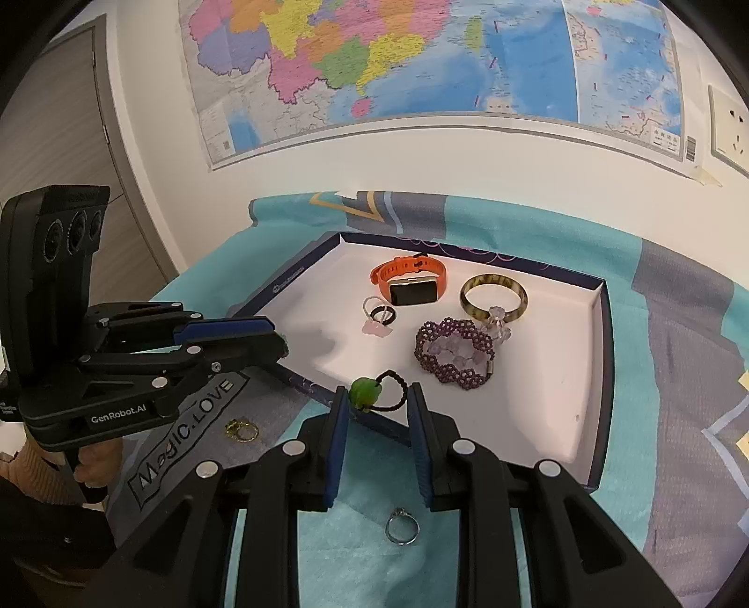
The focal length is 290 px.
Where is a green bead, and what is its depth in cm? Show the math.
Position in the image: (365, 391)
Edges: (357, 408), (370, 378)
Apparent size = √((370 - 357)² + (408 - 378)²) = 33 px
Actual size ≈ 1.5 cm
Depth = focal length · actual size / apparent size = 290 · 1.5 / 33 = 13.2 cm
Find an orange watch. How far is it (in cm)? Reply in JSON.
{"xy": [420, 290], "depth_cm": 24.5}
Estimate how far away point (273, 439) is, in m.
0.181
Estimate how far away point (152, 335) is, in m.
0.132
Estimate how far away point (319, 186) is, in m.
0.452
